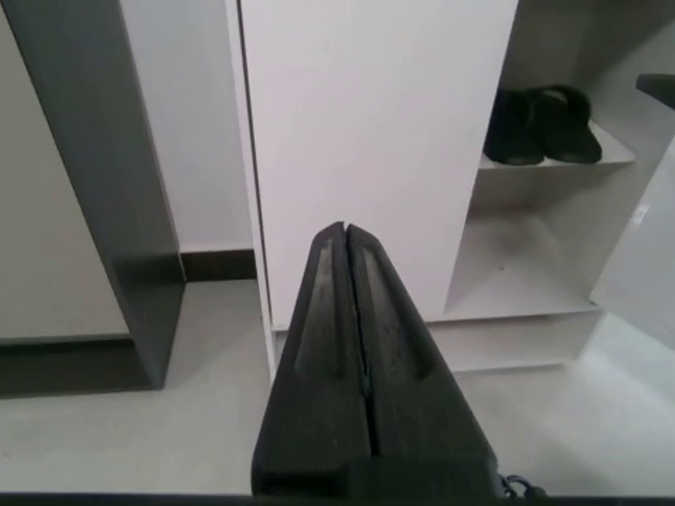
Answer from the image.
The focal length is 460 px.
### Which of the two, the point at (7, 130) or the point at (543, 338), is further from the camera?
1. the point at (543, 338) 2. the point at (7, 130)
1.

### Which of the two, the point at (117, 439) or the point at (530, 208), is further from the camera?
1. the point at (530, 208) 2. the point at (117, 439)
1.

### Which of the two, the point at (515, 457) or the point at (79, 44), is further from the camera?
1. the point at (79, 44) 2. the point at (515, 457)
2.

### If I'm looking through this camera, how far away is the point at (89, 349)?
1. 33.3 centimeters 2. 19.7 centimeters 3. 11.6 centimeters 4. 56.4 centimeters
4.

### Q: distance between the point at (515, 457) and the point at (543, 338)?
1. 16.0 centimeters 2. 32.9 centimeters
1.

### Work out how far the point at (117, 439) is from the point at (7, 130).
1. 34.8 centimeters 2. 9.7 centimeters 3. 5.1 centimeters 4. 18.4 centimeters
1.

